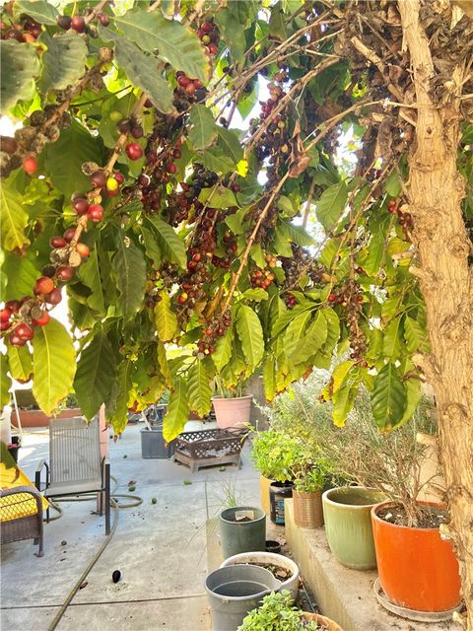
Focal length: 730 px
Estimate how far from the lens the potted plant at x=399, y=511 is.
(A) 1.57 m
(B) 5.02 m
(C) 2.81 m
C
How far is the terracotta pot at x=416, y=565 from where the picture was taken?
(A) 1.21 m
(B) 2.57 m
B
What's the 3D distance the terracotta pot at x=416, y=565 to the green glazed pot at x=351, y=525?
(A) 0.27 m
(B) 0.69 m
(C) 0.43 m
C
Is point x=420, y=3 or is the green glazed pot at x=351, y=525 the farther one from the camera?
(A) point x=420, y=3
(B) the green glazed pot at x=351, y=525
B
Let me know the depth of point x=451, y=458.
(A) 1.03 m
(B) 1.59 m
B
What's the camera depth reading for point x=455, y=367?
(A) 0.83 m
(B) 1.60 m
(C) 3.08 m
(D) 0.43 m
B
